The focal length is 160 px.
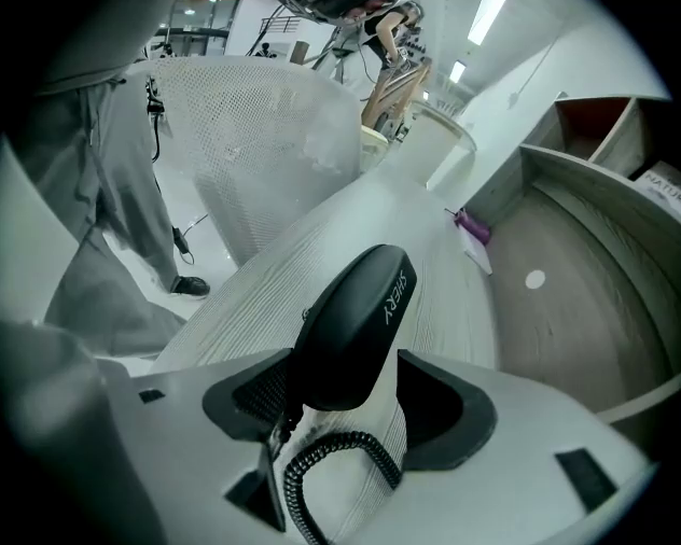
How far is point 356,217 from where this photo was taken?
274 mm

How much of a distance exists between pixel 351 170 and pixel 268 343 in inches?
17.36

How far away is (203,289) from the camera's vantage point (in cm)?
68.1

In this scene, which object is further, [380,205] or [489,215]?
[489,215]

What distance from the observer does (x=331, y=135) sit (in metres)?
0.289

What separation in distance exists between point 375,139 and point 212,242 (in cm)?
143.0

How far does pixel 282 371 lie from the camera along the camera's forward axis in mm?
83

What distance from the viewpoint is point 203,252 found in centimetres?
83.1

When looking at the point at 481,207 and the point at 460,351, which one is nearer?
the point at 460,351

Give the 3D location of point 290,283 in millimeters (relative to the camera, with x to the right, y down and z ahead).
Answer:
(-54, 12, 171)

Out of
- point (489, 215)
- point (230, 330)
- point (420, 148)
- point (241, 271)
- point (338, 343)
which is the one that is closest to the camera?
point (338, 343)

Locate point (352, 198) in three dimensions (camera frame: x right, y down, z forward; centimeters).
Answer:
(2.4, -14.6, 30.5)

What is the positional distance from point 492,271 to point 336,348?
0.528 meters

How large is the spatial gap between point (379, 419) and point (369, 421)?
0.038ft

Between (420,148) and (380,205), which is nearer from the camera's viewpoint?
(380,205)

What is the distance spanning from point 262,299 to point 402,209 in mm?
353

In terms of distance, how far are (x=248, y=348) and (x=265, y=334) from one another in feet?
0.065

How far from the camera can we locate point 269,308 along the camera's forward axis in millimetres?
150

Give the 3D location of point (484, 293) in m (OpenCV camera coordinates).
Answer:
(0.339, 0.050, 0.307)

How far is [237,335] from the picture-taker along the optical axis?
0.418 ft

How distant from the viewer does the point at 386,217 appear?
12.22 inches

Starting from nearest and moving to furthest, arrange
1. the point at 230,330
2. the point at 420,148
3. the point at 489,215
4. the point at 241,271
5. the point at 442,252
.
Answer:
the point at 230,330 → the point at 241,271 → the point at 442,252 → the point at 489,215 → the point at 420,148

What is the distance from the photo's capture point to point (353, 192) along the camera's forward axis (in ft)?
1.055
